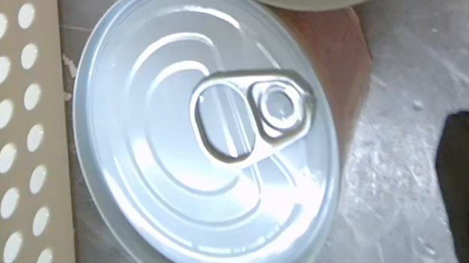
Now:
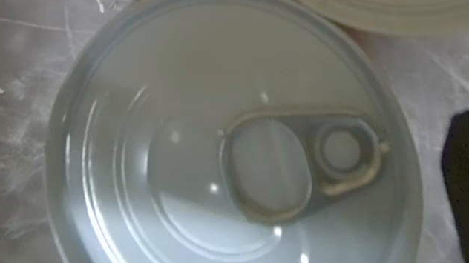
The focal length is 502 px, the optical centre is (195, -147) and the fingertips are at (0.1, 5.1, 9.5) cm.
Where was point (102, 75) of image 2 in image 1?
[106, 56]
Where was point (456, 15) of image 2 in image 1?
out of view
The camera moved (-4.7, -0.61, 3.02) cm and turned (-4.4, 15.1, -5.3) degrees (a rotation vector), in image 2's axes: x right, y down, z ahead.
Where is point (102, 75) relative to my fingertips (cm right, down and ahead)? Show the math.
Same point in image 1: (106, 56)
Lens distortion: small
Corrected for the turn = (106, 56) rotated by (4.4, -15.1, 5.3) degrees = (-54, 13)
Shift in x = -54 - 102 = -156 px
Pixels from centre = -54 - 195 = -249 px
Depth = (focal length × move right - pixels from centre × move ahead) / shift = (502 × (-4.7) - (-249) × 3.02) / (-156) = (-2359.4 - (-751.98)) / (-156) = -1607.42 / (-156) = 10.3 cm
Right of the camera ≈ -1.9 cm
Down from the camera ≈ 4.3 cm
From the fingertips = (right, down, depth) - fingertips = (-1.9, 4.3, 10.3) - (0.1, 5.1, 9.5) = (-2.0, -0.8, 0.8) cm
If I closed now, would that point be between the fingertips? maybe
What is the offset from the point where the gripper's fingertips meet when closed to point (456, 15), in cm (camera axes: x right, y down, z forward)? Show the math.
Same point in image 1: out of view, so can't triangulate
Estimated depth ≈ 9.6 cm
Right of the camera ≈ 5.0 cm
Down from the camera ≈ 2.9 cm
From the fingertips = (right, down, depth) - fingertips = (5.0, 2.9, 9.6) - (0.1, 5.1, 9.5) = (4.9, -2.2, 0.1) cm
If I closed now, would that point be between the fingertips? no
